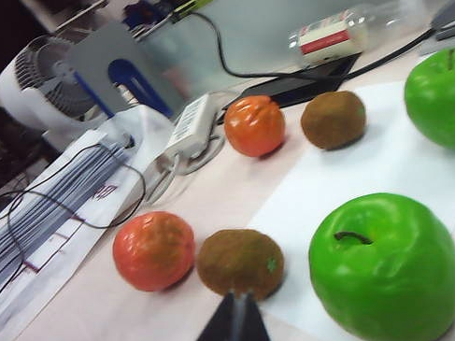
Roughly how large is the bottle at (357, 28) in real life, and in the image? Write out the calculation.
True size ≈ 20.4 cm
Opposite edges: (290, 50), (425, 8)
Size in the image = √((425 − 290)² + (50 − 8)²) = 141 px
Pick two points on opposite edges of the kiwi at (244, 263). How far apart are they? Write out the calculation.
True size ≈ 6.8 cm
Opposite edges: (198, 257), (282, 268)
Size in the image = √((282 − 198)² + (268 − 257)²) = 85 px
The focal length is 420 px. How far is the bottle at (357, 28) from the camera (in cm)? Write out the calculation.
Depth = focal length × true size ÷ size in the image = 420 × 20.4 ÷ 141 = 60.8 cm
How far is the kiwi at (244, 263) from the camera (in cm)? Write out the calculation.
Depth = focal length × true size ÷ size in the image = 420 × 6.8 ÷ 85 = 33.6 cm
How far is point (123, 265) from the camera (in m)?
0.393
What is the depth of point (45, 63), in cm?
99.2
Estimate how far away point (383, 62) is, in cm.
54.9
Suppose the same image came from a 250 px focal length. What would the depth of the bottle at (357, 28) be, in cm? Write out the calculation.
Depth = focal length × true size ÷ size in the image = 250 × 20.4 ÷ 141 = 36.2 cm
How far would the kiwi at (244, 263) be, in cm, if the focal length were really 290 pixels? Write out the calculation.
Depth = focal length × true size ÷ size in the image = 290 × 6.8 ÷ 85 = 23.2 cm
